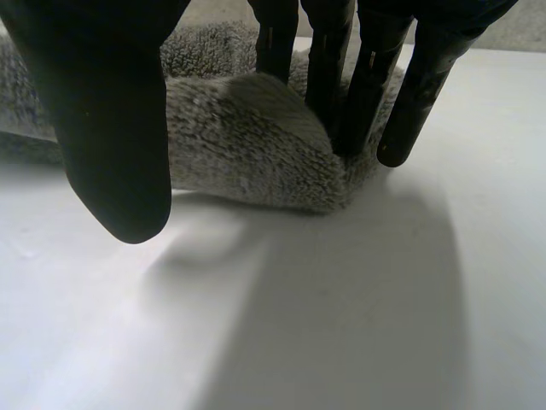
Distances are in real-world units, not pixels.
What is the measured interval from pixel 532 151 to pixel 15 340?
0.485 meters

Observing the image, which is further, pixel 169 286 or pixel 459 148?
pixel 459 148

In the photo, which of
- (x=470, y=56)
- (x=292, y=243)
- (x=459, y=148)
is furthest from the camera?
(x=470, y=56)

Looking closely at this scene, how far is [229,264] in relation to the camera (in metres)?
0.246

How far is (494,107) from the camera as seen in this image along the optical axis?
1.372ft

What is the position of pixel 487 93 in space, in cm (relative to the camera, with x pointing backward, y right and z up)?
(-44.4, 29.0, 14.5)

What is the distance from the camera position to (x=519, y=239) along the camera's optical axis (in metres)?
0.272

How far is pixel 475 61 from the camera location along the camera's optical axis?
1.707 ft

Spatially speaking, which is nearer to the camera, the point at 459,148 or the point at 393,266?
the point at 393,266

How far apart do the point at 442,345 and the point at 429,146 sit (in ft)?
0.717

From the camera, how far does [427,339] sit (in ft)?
0.701

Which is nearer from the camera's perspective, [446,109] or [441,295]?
[441,295]

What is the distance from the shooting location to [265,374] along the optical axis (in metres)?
0.197

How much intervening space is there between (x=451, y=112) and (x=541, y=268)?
0.742ft

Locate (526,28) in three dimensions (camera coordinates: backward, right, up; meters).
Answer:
(-0.528, 0.407, 0.275)

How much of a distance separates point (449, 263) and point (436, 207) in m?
0.059

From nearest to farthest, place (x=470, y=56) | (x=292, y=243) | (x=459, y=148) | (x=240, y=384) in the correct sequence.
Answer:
(x=240, y=384), (x=292, y=243), (x=459, y=148), (x=470, y=56)

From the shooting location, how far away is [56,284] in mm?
238

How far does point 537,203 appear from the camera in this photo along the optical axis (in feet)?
0.986

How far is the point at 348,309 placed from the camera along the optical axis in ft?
0.741

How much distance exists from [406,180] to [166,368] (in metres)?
0.252

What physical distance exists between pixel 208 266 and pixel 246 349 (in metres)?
0.066

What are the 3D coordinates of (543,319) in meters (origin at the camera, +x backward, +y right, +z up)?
(-0.224, 0.183, -0.079)
